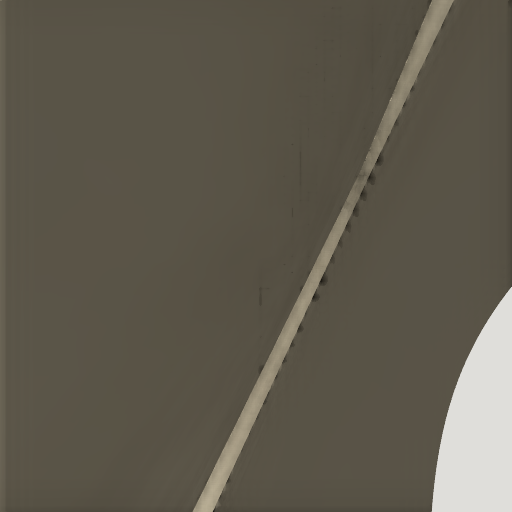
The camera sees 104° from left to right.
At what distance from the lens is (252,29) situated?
6.3 cm

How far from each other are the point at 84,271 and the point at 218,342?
0.134 meters

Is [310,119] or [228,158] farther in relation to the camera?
[310,119]

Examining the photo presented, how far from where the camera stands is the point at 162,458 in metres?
0.161

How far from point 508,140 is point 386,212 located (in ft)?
0.165

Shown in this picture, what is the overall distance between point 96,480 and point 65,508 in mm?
12

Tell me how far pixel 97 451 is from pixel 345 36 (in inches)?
10.35

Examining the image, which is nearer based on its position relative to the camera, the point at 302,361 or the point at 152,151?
the point at 152,151

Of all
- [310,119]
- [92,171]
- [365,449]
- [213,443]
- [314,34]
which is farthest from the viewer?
[213,443]

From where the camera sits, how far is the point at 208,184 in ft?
0.245

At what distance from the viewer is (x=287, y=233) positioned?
220mm

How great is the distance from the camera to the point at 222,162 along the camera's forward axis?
7.6 cm

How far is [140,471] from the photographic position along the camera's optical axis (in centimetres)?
13.2

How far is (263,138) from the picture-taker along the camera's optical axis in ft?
0.312

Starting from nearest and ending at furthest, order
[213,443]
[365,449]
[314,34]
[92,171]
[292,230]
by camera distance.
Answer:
[365,449] → [92,171] → [314,34] → [292,230] → [213,443]

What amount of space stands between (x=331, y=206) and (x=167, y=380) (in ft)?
1.772

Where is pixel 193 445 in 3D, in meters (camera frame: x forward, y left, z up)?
(0.247, 0.077, -0.234)

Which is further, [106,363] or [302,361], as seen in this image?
[302,361]

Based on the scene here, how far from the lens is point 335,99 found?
171 mm

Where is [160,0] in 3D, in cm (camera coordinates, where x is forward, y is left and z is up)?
(4.0, 1.9, 5.1)

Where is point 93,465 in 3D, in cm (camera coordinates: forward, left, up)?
(8.4, 6.8, -8.8)

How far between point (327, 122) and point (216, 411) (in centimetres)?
38.2

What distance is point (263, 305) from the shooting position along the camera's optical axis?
0.887 feet
